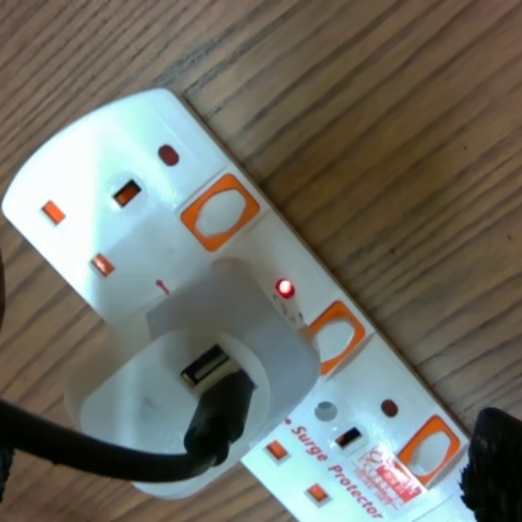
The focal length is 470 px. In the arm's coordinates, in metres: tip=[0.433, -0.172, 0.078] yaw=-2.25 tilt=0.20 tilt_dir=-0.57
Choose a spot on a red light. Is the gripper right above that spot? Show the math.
Red light: pixel (283, 287)
Going straight down, the gripper lands at: (245, 401)
Gap right in the picture ≈ 0.010 m
Gap up in the picture ≈ 0.013 m
Picture right, in the arm's axes = (cos(yaw), sin(yaw)) = (cos(-2.25), sin(-2.25)) = (-0.628, -0.778)
Picture up, in the arm's axes = (-sin(yaw), cos(yaw)) = (0.778, -0.628)
Move = gap right * picture right + gap up * picture up = 0.010 * (-0.628, -0.778) + 0.013 * (0.778, -0.628) = (0.004, -0.016) m
New position = tip + move = (0.433, -0.172) + (0.004, -0.016) = (0.437, -0.188) m
Distance to move = sqrt(0.004^2 + (-0.016)^2) = 0.016 m
Lined up (within 0.02 m)? 0.016 < 0.02, so yes
